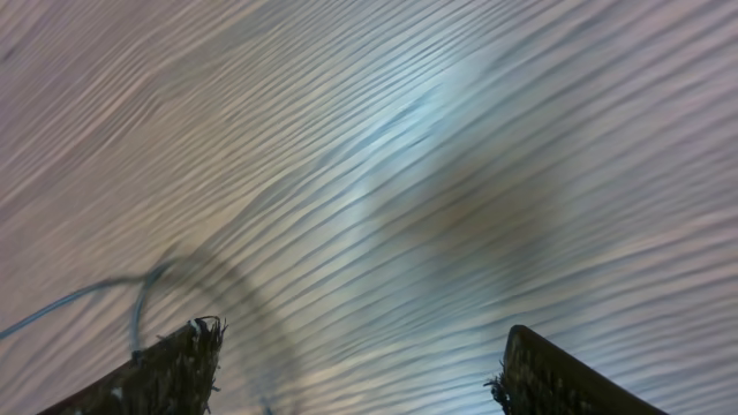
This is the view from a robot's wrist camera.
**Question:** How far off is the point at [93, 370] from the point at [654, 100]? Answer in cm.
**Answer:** 40.8 cm

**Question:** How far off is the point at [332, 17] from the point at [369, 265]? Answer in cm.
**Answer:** 14.3 cm

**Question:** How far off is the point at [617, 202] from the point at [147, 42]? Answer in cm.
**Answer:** 29.1 cm

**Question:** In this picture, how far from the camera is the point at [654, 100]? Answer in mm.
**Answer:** 179 mm

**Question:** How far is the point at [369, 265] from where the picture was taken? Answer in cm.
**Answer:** 22.4 cm

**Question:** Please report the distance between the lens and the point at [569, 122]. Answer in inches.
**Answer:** 7.4 in

